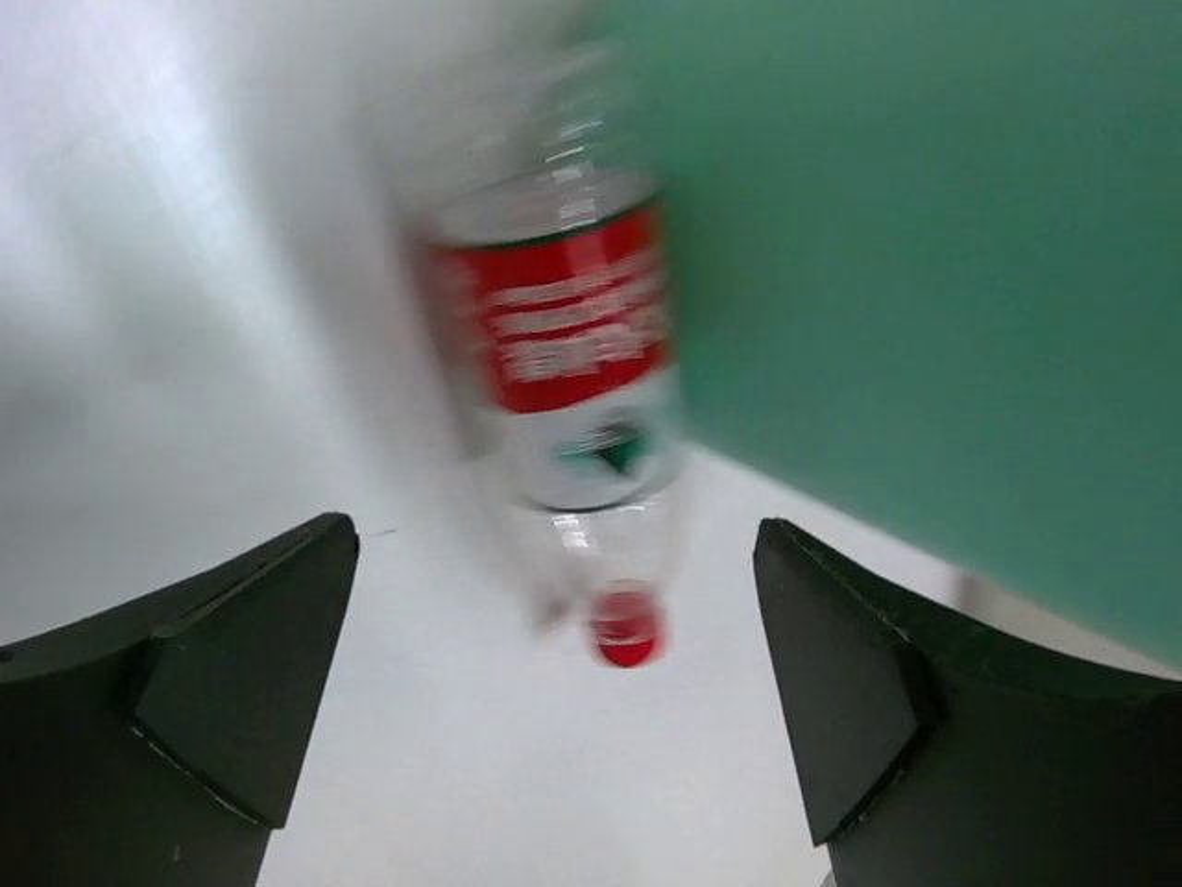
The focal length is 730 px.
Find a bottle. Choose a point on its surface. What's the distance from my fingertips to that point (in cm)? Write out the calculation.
Where the fingertips would meet: pixel (550, 532), depth ≈ 14.9 cm
Bottle: pixel (551, 257), depth ≈ 19.4 cm
Ahead = object depth - fingertip depth = 19.4 - 14.9 = 4.5 cm
Right of the fingertips ≈ -0.2 cm
Down from the fingertips ≈ -6.8 cm
Total distance = √(ahead² + right² + down²) = √(4.5² + (-0.2)² + (-6.8)²) = 8.2 cm
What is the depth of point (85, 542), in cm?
18.9
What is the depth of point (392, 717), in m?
0.282
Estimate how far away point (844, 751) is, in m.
0.099
